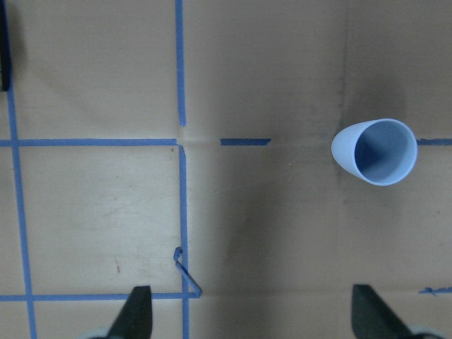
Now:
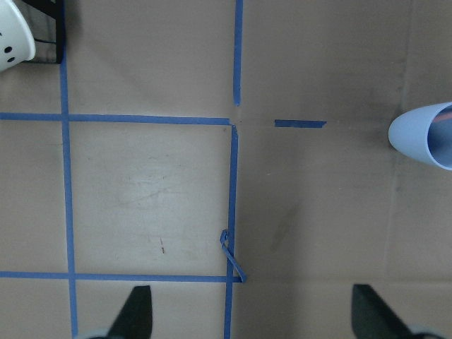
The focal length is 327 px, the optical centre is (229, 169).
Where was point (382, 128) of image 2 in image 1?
[325, 143]
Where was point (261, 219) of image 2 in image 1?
[213, 236]
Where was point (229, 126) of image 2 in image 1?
[177, 146]
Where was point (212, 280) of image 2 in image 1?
[168, 297]
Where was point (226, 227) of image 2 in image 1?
[179, 245]
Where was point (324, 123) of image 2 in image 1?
[269, 140]
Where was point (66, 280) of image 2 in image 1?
[24, 302]
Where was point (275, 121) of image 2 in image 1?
[221, 139]
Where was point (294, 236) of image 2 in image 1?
[246, 251]
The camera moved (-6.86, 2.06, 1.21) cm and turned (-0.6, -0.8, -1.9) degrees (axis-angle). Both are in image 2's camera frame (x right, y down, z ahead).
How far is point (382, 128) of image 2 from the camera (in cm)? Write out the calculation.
In image 1: (325, 143)
Lens distortion: small
Corrected for the turn = (325, 143) rotated by (0.6, 0.8, 1.9) degrees = (331, 143)
Shift in x = 331 - 382 = -51 px
Pixels from centre = 331 - 229 = 102 px
Depth = (focal length × move right - pixels from centre × move ahead) / shift = (327 × (-6.86) - 102 × 1.21) / (-51) = (-2243.22 - 123.42) / (-51) = -2366.64 / (-51) = 46.4 cm
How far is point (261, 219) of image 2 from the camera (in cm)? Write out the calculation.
In image 1: (213, 236)
Lens distortion: small
Corrected for the turn = (213, 236) rotated by (0.6, 0.8, 1.9) degrees = (215, 232)
Shift in x = 215 - 261 = -46 px
Pixels from centre = 215 - 229 = -14 px
Depth = (focal length × move right - pixels from centre × move ahead) / shift = (327 × (-6.86) - (-14) × 1.21) / (-46) = (-2243.22 - (-16.94)) / (-46) = -2226.28 / (-46) = 48.4 cm
